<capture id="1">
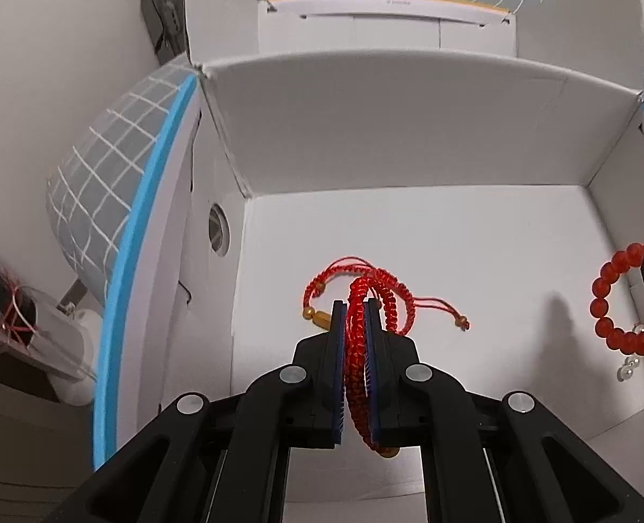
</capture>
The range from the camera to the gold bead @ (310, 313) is 8.1 inches.
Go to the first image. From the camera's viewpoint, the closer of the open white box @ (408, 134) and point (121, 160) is the open white box @ (408, 134).
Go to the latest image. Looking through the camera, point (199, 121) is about 6.5 inches away.
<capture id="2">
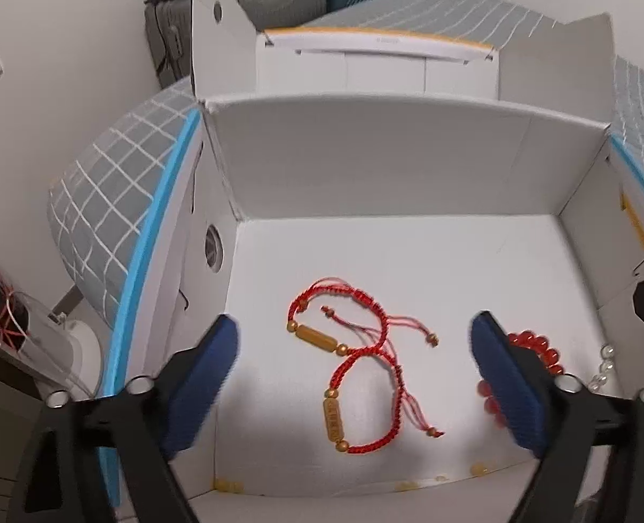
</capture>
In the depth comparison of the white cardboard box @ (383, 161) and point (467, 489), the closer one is point (467, 489).
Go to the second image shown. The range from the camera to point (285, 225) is 11.1 inches.
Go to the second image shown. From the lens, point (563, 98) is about 9.5 inches away.
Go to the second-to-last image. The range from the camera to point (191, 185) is 6.3 inches.
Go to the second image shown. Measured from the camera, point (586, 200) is 9.1 inches away.
